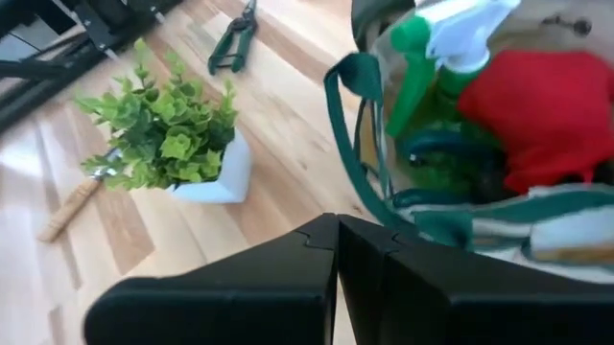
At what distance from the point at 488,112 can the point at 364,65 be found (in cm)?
8.2

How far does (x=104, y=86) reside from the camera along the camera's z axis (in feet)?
1.68

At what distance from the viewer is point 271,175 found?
342mm

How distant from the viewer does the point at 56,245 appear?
0.38m

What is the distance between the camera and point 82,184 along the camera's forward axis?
40.0cm

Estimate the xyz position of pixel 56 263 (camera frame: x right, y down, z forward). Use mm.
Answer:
(-300, 106, 369)

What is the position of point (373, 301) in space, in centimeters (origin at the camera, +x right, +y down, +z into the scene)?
(1.5, 2.9, 7.0)

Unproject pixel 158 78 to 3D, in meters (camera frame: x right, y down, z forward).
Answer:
(-0.231, -0.150, 0.482)

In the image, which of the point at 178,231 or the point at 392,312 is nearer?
the point at 392,312

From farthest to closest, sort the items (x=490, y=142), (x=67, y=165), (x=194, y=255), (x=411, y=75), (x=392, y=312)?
(x=67, y=165) → (x=194, y=255) → (x=490, y=142) → (x=411, y=75) → (x=392, y=312)

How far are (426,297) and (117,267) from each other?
0.38 metres

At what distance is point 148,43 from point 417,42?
0.53 meters

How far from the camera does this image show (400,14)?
7.51 inches

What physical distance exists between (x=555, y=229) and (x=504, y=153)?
0.224 feet

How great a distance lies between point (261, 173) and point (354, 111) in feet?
0.41

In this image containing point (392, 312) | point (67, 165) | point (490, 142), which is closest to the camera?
point (392, 312)

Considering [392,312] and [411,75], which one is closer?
[392,312]

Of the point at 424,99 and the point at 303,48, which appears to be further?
the point at 303,48

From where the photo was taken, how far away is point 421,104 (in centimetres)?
22.1

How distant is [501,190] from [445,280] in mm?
181

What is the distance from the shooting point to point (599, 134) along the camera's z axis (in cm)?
16.6

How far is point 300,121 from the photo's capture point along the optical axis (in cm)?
36.6

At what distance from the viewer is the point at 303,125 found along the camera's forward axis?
0.36 metres
